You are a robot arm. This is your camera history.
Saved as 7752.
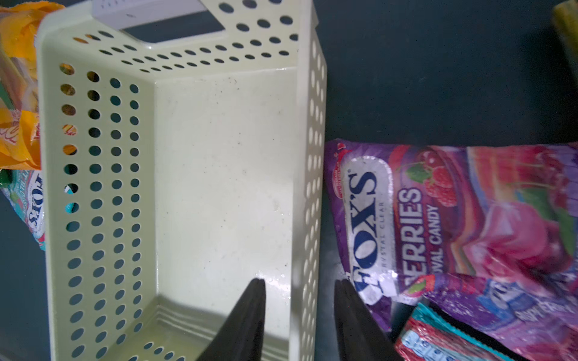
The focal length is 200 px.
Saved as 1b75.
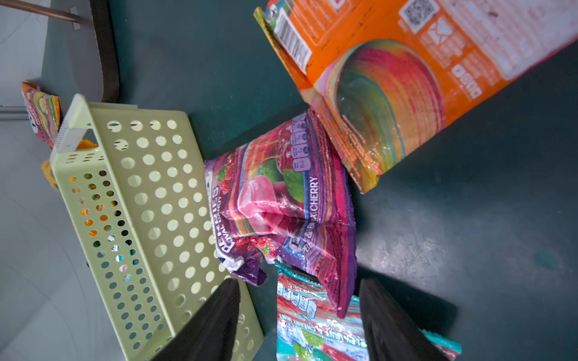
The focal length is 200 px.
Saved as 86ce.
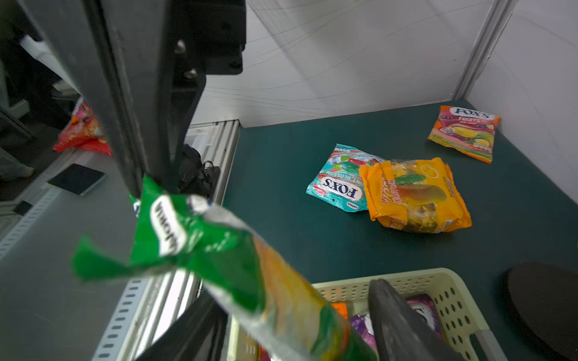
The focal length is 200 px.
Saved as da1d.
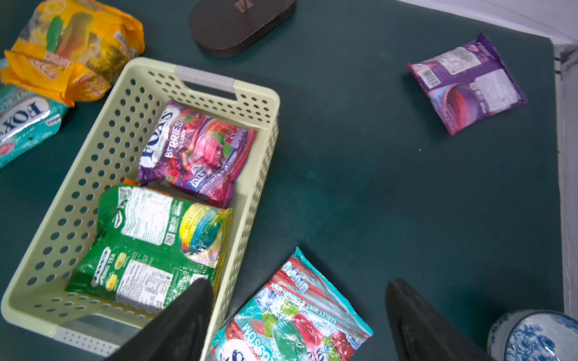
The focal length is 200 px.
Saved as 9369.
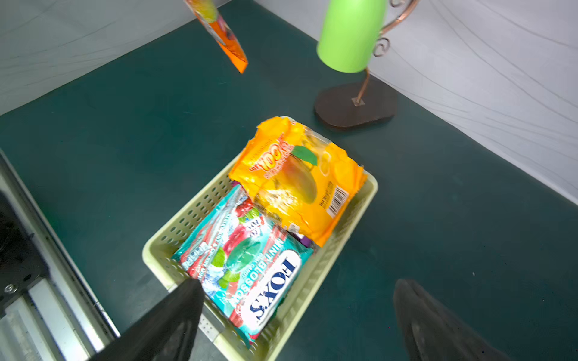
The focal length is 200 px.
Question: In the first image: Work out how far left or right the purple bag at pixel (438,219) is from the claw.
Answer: 3.1 inches to the right.

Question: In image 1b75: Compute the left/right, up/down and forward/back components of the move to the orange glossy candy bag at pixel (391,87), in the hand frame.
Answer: 1.9 inches to the right / 3.1 inches up / 2.0 inches forward.

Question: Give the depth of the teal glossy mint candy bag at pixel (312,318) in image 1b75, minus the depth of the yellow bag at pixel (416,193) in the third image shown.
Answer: -8.7 inches.

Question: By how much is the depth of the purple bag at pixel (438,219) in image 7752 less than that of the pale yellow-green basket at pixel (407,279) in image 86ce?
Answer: 6.4 inches.

